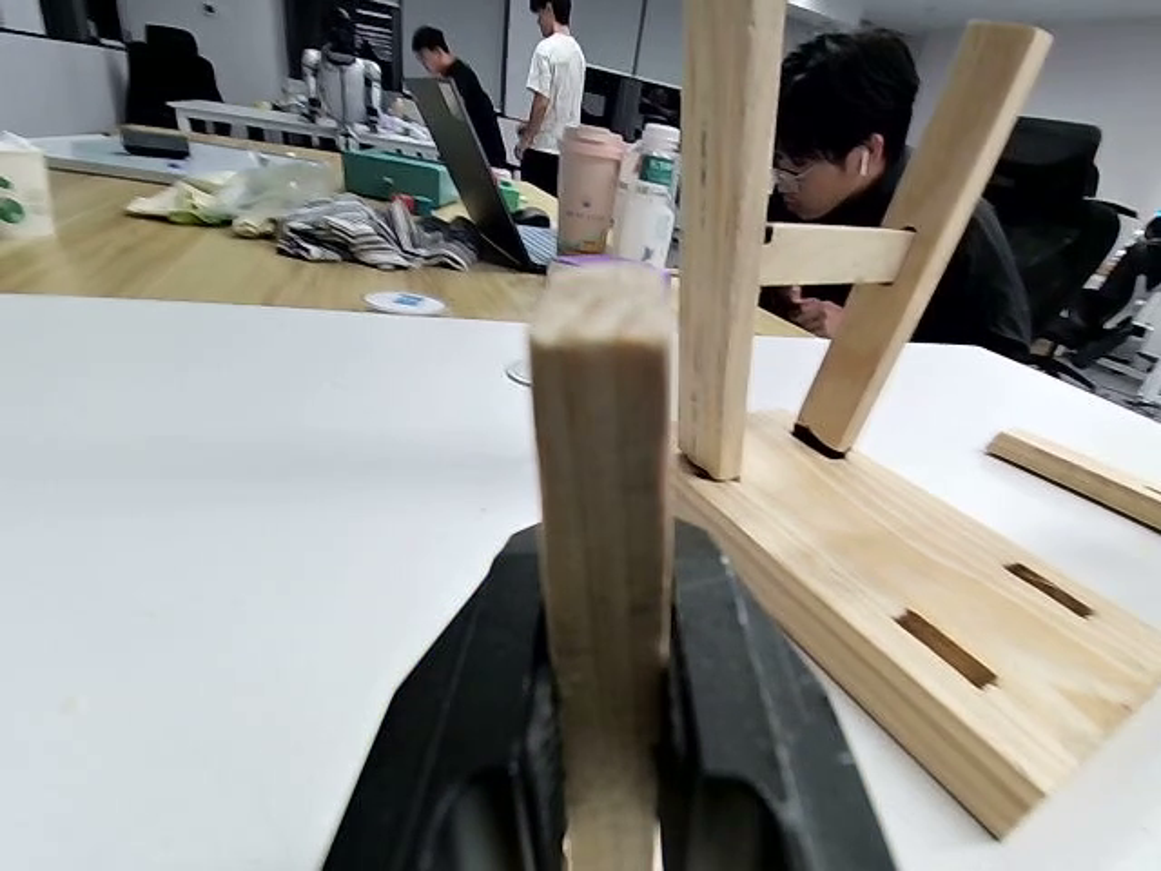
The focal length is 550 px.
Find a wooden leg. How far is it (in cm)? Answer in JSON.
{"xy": [583, 561], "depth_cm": 5.8}
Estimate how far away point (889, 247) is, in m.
0.27
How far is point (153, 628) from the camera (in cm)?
18.8
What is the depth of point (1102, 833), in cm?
17.5
